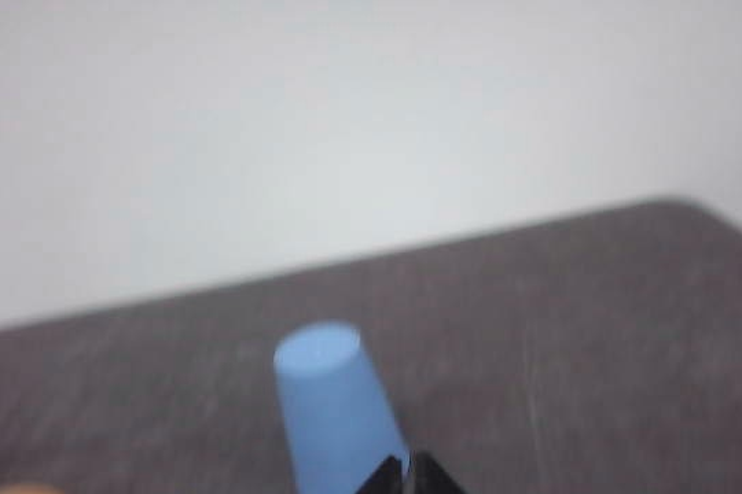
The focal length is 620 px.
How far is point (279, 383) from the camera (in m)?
0.389
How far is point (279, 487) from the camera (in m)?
0.447
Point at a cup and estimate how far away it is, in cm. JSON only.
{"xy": [341, 426], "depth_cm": 38.6}
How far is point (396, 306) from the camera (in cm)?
65.5
